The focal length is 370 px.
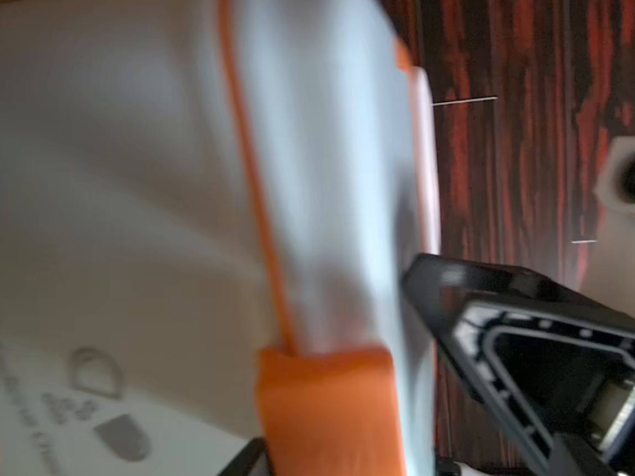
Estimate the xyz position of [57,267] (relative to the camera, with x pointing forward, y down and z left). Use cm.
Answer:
(11.7, 0.7, 6.5)

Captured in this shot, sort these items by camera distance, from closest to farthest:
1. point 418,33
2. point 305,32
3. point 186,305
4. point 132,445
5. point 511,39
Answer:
point 305,32
point 186,305
point 132,445
point 511,39
point 418,33

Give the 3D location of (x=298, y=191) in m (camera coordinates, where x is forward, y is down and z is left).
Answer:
(0.087, -0.010, 0.003)

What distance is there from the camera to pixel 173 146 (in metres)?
0.093

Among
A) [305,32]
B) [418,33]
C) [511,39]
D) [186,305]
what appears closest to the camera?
[305,32]

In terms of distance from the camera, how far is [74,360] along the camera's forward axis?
0.127 m

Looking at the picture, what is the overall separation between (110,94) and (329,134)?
47 millimetres

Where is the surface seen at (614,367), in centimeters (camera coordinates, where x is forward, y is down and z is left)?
(11.1, 4.3, -10.5)

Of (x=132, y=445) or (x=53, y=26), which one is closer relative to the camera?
(x=53, y=26)

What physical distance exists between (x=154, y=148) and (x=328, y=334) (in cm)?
5.6

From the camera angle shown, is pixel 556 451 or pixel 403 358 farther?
pixel 403 358

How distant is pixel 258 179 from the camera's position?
87 mm

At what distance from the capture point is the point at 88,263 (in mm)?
113

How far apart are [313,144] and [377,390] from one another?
56 millimetres

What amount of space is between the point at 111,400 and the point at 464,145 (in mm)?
561

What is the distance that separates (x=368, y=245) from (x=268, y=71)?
0.136ft

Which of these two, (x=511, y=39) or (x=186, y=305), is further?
(x=511, y=39)

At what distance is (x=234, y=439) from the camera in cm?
12.0

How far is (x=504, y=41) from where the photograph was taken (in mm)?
526

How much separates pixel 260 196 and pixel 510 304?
3.40 inches

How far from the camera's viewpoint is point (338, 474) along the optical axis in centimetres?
9.3

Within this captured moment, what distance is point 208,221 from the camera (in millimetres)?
97

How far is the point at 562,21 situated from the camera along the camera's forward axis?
49.3 centimetres
